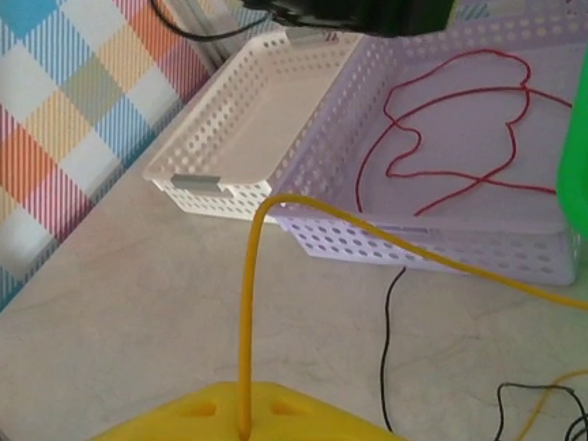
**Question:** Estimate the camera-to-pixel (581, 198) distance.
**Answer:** Roughly 349 millimeters.

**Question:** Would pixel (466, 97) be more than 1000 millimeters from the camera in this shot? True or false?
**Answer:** False

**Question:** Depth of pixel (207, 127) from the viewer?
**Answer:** 726 millimeters or so.

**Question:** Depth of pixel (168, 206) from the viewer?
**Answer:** 733 millimeters, roughly.

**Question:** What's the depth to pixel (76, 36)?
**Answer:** It's 818 millimeters away.

